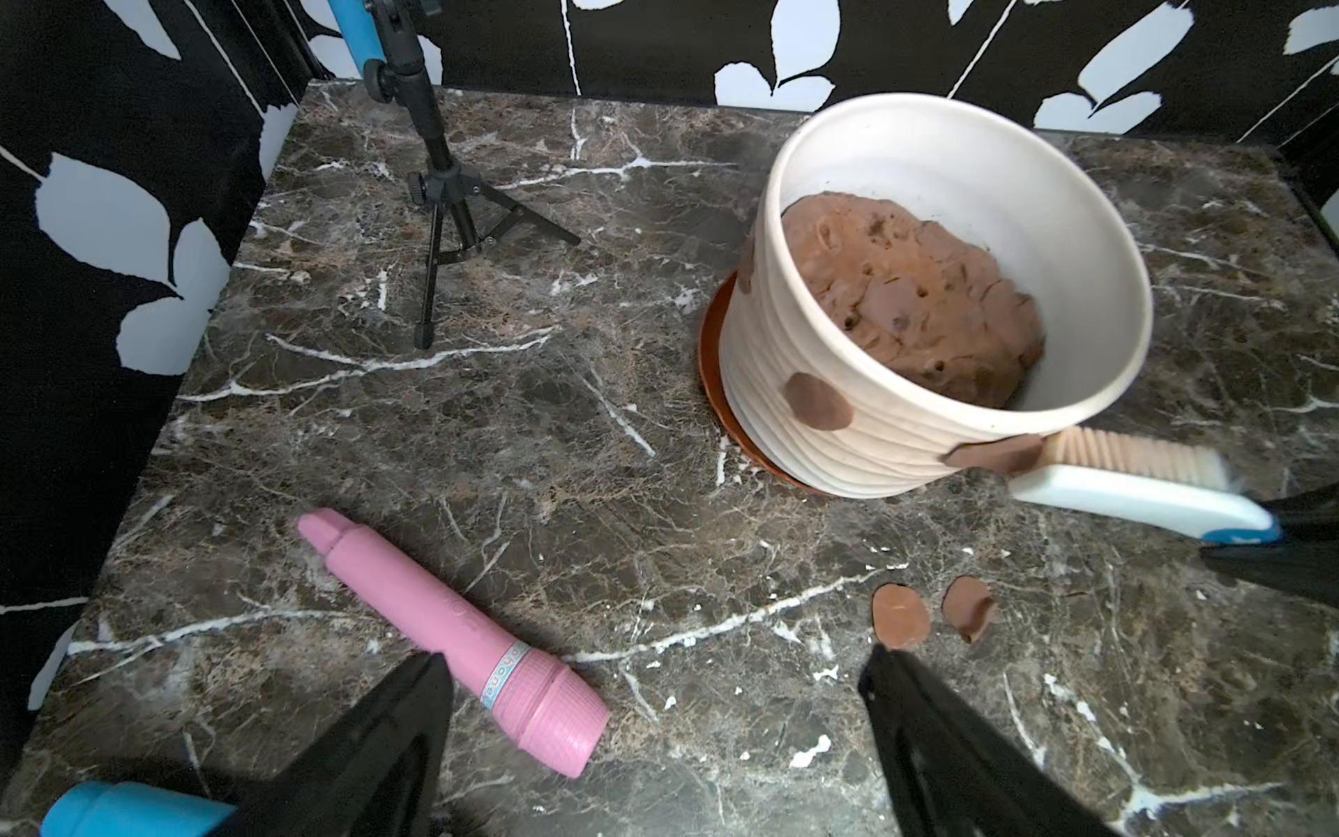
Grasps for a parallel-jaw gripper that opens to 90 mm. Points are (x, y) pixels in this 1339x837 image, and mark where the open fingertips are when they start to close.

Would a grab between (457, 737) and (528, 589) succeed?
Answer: Yes

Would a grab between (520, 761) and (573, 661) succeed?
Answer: No

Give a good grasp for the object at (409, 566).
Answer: [[415, 664], [477, 581]]

